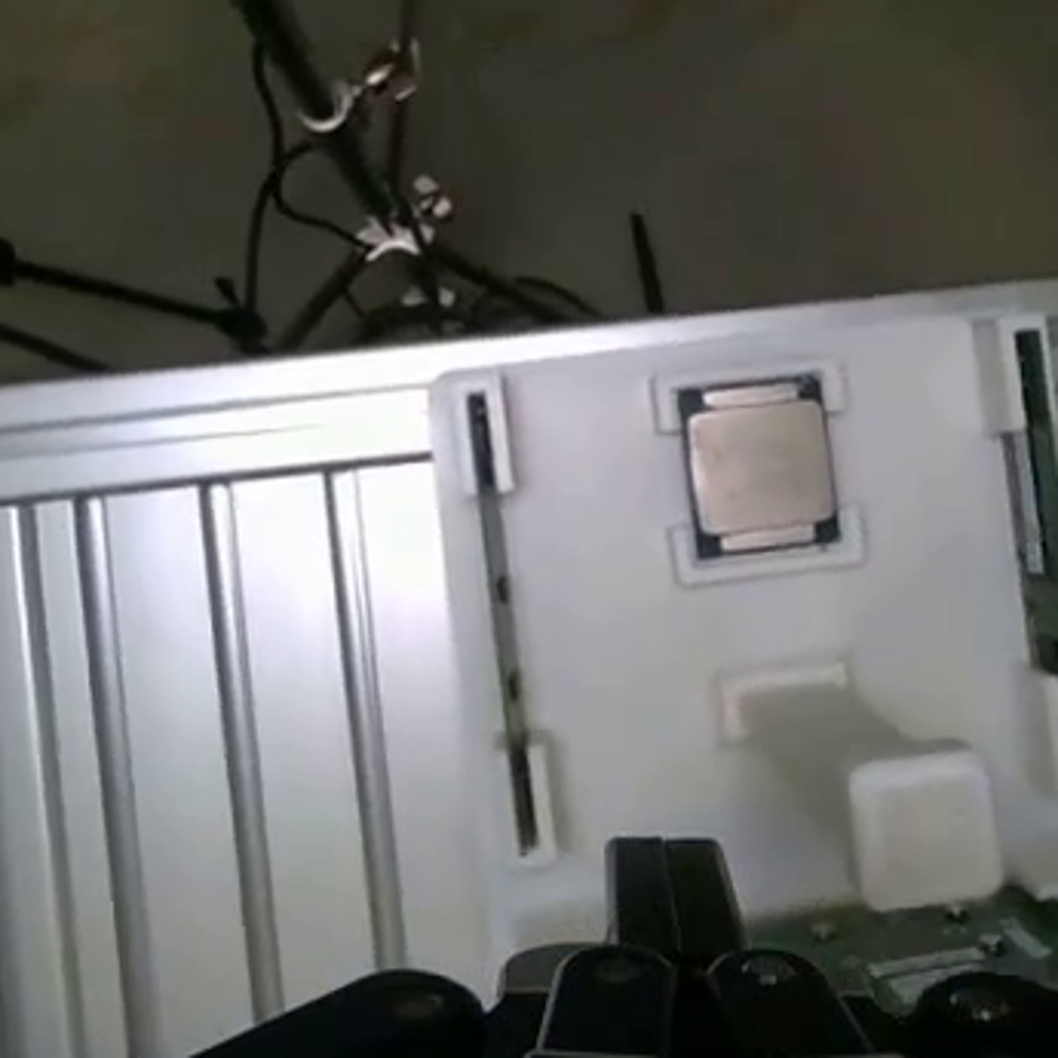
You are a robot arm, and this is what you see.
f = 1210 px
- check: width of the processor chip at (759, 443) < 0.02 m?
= no
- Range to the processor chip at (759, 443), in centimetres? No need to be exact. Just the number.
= 37
